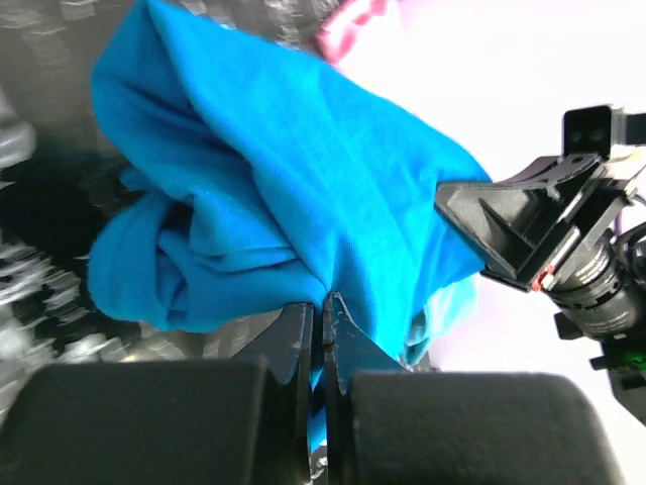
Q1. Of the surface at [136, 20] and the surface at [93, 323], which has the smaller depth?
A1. surface at [136, 20]

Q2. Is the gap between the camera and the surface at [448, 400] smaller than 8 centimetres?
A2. Yep.

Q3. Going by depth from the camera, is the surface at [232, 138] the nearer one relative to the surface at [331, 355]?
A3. Nope.

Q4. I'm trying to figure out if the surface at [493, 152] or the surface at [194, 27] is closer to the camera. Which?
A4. surface at [194, 27]

